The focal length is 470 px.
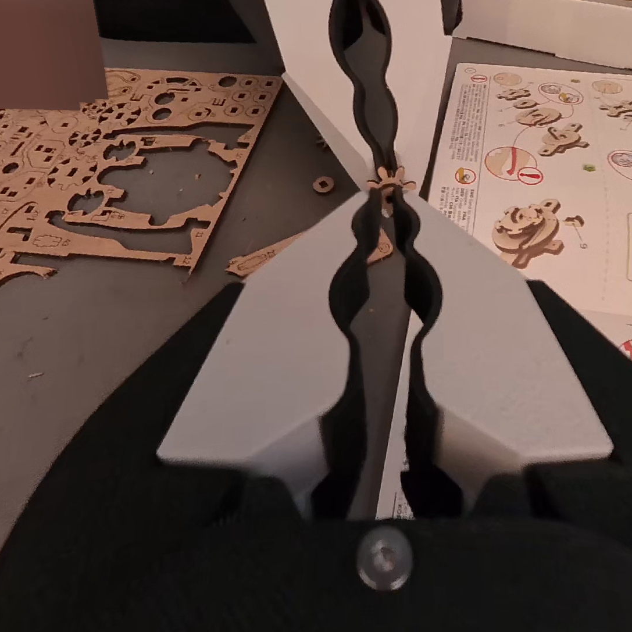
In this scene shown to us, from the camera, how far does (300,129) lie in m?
0.236

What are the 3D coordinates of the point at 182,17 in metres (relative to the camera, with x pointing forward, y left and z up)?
(0.281, 0.083, 0.187)

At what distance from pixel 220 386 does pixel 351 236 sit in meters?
0.046

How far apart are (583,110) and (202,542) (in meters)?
0.235

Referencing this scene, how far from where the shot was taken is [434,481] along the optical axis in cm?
15.4

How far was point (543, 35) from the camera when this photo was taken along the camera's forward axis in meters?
0.220

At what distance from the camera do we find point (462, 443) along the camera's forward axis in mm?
70

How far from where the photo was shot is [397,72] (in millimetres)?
147

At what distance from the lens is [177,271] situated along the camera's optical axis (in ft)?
0.693

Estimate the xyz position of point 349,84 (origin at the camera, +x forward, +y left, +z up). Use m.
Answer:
(0.152, -0.011, 0.081)

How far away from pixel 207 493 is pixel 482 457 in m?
0.037

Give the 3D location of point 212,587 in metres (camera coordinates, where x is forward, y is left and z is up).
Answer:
(0.056, 0.010, -0.027)

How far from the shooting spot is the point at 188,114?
25.2 cm

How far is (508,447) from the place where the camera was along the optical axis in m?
0.066

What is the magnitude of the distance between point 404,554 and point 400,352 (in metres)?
0.123

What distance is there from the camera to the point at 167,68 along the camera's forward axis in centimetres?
27.9
